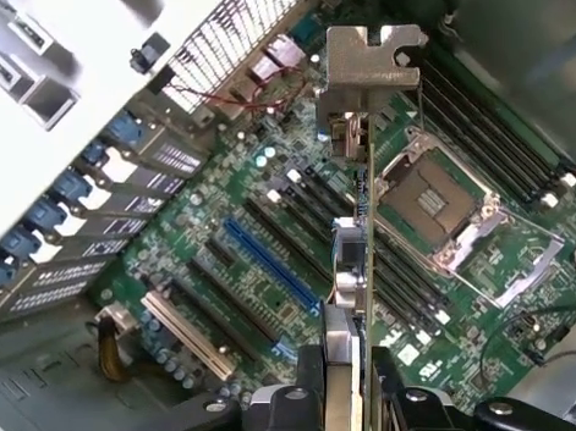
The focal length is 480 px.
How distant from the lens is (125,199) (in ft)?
0.98

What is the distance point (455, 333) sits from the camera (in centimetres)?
35.3

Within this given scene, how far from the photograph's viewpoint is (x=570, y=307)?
13.64 inches

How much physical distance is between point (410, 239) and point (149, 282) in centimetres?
20.0

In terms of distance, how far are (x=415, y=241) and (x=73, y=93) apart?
0.29 meters

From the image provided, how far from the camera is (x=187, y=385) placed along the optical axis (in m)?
0.36

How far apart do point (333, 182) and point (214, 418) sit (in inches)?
10.88

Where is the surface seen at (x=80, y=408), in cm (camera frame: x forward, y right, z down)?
(27.6, -11.9, 11.1)

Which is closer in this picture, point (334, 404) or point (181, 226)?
point (334, 404)

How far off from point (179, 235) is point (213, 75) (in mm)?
126

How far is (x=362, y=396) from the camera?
0.14 metres

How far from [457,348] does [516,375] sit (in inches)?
1.92

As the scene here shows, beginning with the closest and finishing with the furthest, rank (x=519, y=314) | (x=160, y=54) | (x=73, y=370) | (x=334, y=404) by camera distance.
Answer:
1. (x=334, y=404)
2. (x=160, y=54)
3. (x=73, y=370)
4. (x=519, y=314)

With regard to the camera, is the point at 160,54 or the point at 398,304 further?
the point at 398,304

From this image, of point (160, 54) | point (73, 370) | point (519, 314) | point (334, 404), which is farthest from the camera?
point (519, 314)

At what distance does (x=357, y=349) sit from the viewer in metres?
0.14

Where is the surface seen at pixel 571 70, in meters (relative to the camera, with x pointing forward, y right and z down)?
(0.264, 0.159, -0.082)

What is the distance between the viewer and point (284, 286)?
36.2 centimetres

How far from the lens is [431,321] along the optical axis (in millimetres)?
347

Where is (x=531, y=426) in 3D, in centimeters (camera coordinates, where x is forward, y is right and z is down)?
(9.3, 4.9, 4.2)

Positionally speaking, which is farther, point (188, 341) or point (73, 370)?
point (188, 341)

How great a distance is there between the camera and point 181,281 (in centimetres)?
36.8

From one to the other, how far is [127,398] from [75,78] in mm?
250
